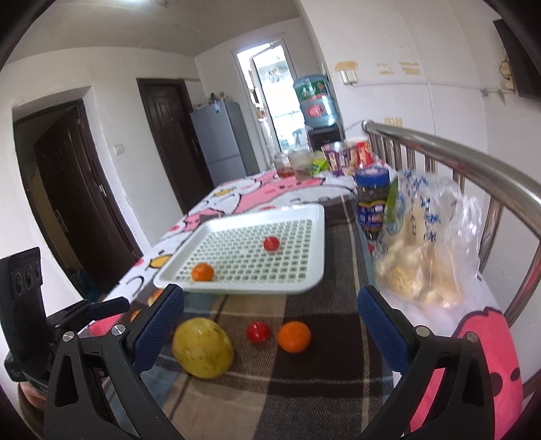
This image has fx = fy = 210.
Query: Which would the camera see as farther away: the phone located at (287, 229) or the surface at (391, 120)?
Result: Not in this picture
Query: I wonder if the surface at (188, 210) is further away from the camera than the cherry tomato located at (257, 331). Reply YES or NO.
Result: YES
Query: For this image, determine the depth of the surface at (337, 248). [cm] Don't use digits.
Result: Thirty-five centimetres
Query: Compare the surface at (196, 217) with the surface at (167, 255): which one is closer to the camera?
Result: The surface at (167, 255)
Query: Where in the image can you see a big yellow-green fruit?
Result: (203, 347)
